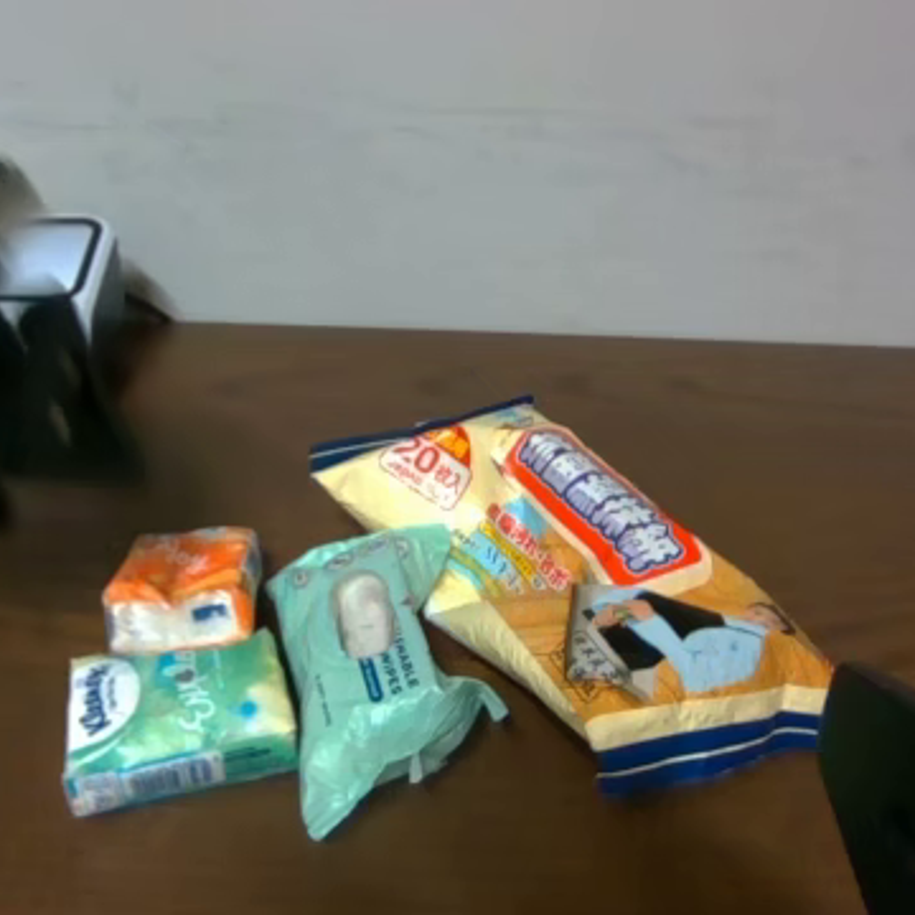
[INFO] deeper object, the snack bag at column 494, row 471 vs the green pouch at column 392, row 712: The snack bag
[INFO] object length the snack bag at column 494, row 471: 0.184 m
